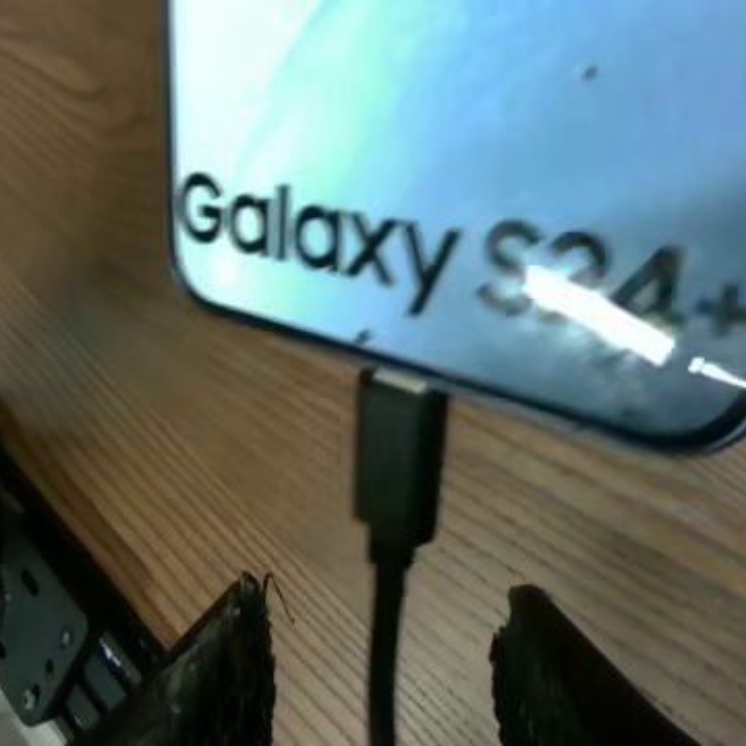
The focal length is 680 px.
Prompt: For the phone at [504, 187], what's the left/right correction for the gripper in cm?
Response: right 1.0

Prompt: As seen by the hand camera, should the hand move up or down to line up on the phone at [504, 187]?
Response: up

